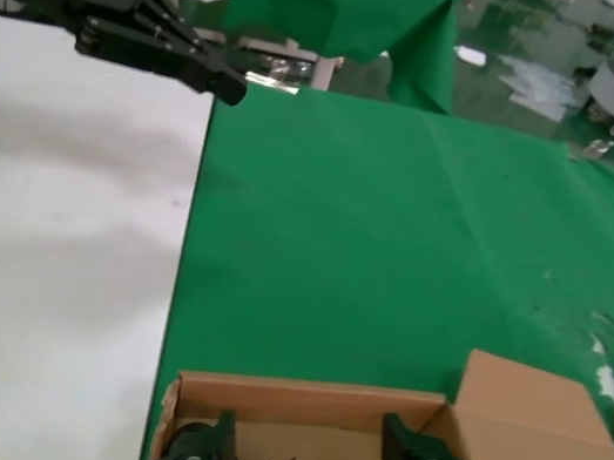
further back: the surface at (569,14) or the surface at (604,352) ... the surface at (569,14)
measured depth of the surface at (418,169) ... 58 centimetres
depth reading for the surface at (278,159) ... 52 centimetres
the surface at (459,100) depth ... 233 centimetres
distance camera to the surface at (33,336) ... 31 centimetres
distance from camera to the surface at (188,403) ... 28 centimetres
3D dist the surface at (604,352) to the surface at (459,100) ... 209 centimetres
